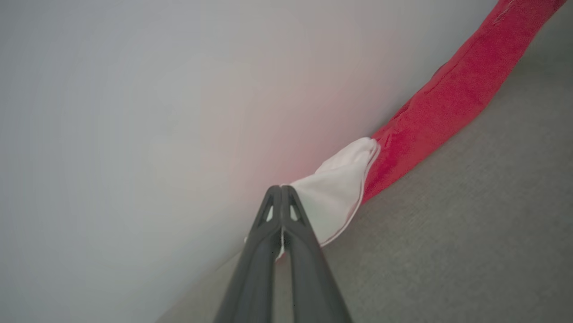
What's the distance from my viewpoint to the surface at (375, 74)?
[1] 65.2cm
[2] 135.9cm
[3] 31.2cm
3

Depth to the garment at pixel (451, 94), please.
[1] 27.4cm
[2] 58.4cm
1

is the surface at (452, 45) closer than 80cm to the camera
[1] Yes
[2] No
1

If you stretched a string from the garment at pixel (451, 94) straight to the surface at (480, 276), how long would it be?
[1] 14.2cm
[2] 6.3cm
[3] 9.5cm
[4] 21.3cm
4

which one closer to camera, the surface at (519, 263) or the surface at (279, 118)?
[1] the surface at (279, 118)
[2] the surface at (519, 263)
2

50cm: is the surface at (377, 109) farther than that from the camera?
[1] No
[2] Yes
1

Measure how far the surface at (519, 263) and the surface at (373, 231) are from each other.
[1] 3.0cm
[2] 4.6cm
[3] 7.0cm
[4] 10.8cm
4

